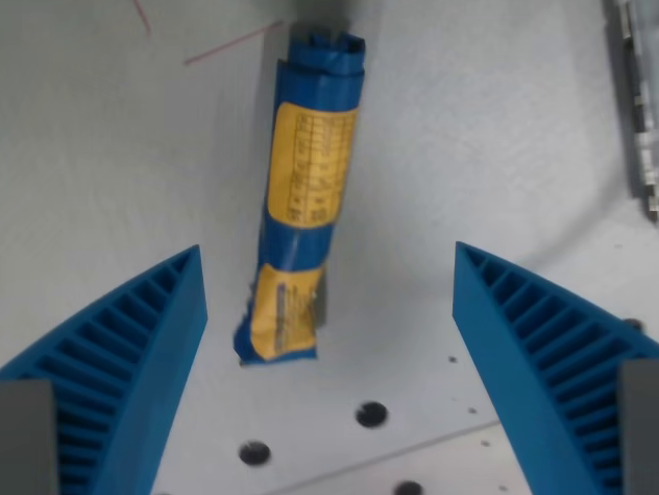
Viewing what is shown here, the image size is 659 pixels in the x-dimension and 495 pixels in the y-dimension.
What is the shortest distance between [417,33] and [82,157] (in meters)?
0.15

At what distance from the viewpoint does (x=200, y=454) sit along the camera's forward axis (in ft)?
1.18

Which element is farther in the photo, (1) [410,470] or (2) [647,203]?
(1) [410,470]

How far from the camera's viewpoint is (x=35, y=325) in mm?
320

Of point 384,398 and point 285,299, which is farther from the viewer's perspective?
point 384,398

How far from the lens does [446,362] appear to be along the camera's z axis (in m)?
0.34

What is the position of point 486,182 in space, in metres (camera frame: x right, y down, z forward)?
(0.073, -0.030, 0.294)

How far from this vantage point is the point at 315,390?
1.127 ft

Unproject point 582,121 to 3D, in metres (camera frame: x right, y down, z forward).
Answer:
(0.112, -0.056, 0.282)

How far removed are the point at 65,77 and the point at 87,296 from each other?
0.11m

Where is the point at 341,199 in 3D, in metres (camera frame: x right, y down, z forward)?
(0.006, -0.022, 0.296)

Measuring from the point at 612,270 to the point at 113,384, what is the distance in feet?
0.90

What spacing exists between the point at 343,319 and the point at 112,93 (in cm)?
15.3

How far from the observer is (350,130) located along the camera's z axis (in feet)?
0.83

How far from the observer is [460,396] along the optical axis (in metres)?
0.35

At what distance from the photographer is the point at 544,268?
0.31 meters

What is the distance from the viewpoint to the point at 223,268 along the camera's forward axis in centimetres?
30.9

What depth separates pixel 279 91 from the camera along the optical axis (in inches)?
9.94

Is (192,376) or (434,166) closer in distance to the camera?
(434,166)

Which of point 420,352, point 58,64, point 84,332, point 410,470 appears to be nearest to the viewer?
point 84,332

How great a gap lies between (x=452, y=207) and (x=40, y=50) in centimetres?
19.1

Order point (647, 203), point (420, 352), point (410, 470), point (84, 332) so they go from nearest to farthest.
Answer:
point (84, 332) → point (647, 203) → point (420, 352) → point (410, 470)

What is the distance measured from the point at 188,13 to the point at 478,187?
0.485 feet
